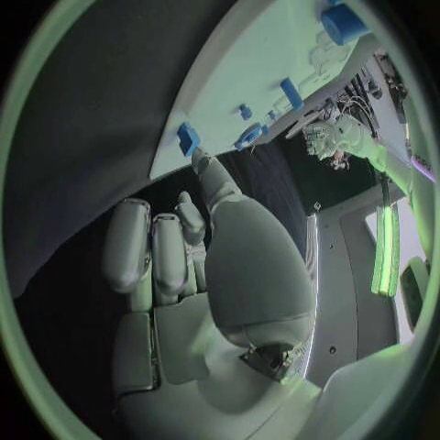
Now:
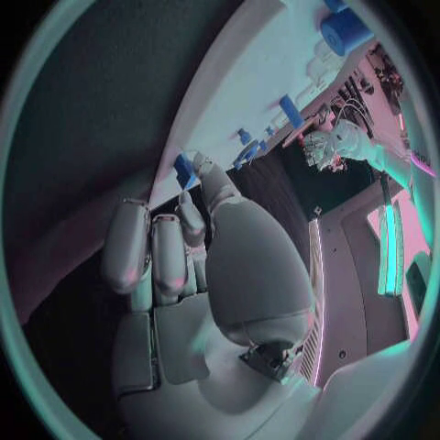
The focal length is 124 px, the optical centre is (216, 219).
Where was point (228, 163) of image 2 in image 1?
[229, 144]
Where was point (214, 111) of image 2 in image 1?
[217, 82]
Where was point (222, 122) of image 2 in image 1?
[224, 94]
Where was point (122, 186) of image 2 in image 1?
[126, 149]
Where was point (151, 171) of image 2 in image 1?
[155, 138]
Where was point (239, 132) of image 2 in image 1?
[241, 107]
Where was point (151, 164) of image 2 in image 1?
[155, 130]
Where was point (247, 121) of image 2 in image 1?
[249, 97]
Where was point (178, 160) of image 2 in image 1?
[181, 128]
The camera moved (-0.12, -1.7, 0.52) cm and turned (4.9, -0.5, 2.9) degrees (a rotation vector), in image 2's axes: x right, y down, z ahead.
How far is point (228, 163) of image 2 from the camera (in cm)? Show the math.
Same point in image 1: (229, 144)
Lens distortion: too large to triangulate
Depth by eye ≈ 28.3 cm
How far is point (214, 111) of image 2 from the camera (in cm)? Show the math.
Same point in image 1: (217, 82)
Lens distortion: too large to triangulate
Depth by eye ≈ 7.3 cm
